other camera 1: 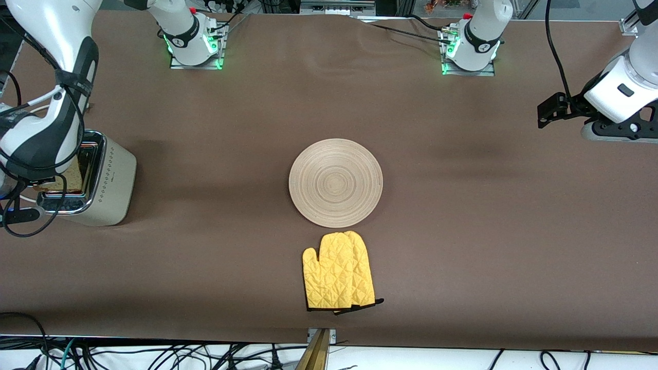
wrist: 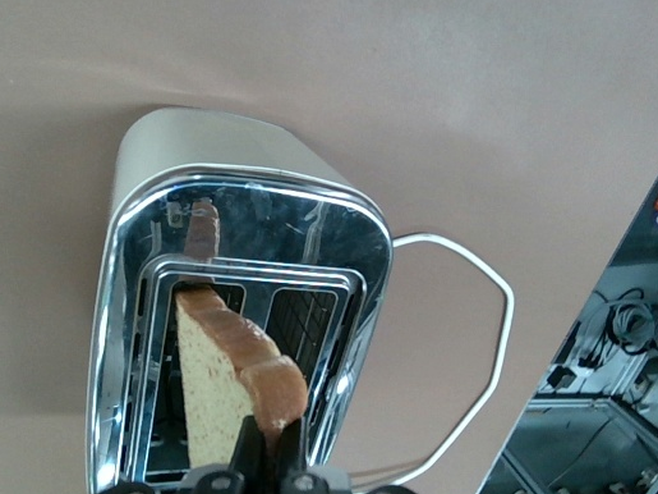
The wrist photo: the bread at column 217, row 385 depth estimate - 17.8 cm.
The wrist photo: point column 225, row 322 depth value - 18.9 cm.
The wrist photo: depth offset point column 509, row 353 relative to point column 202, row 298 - 39.9 cm.
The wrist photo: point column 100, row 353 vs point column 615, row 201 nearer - Point column 100, row 353.
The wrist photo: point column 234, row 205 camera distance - 23.4 cm.
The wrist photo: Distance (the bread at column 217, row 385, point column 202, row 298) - 5.7 cm.
